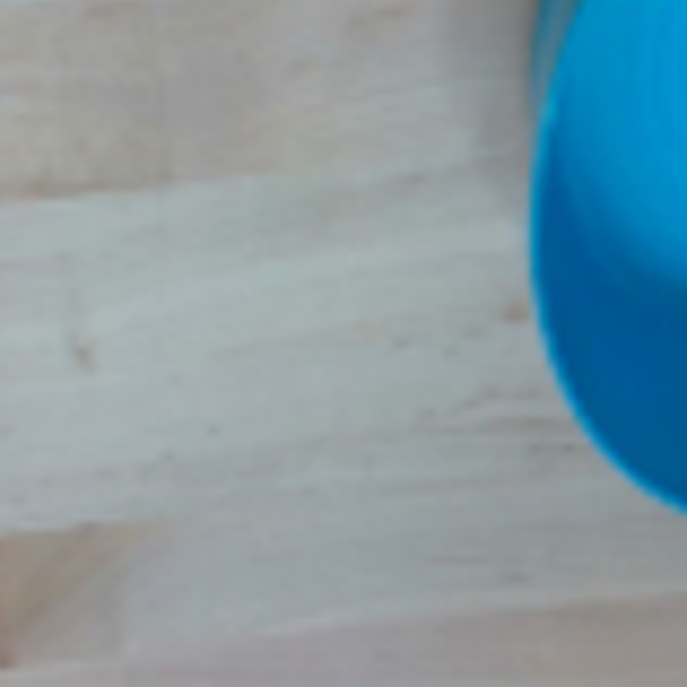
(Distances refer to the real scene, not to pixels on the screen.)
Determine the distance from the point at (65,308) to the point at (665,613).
about 7.1 inches
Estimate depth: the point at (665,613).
about 12.5 inches
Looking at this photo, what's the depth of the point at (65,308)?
about 10.3 inches
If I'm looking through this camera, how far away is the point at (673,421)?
about 10.0 inches
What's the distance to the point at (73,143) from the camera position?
about 9.6 inches
